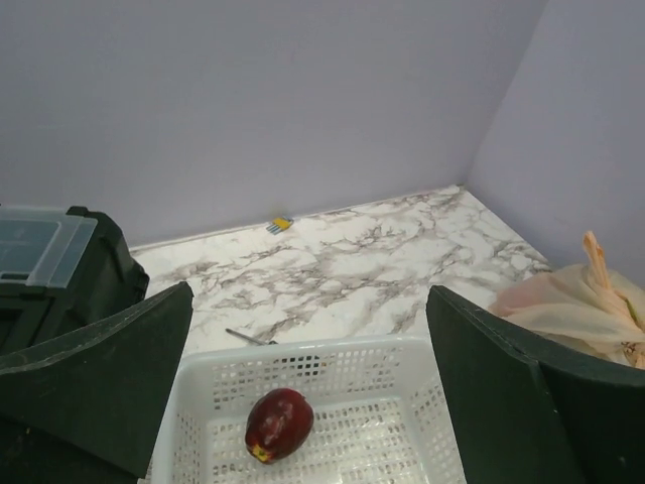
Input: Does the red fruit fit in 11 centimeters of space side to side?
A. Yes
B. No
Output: A
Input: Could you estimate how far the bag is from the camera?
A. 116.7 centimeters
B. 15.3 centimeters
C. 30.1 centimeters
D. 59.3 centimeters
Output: D
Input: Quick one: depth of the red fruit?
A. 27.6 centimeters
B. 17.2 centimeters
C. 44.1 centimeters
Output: C
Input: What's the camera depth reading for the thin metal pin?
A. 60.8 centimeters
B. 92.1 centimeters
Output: A
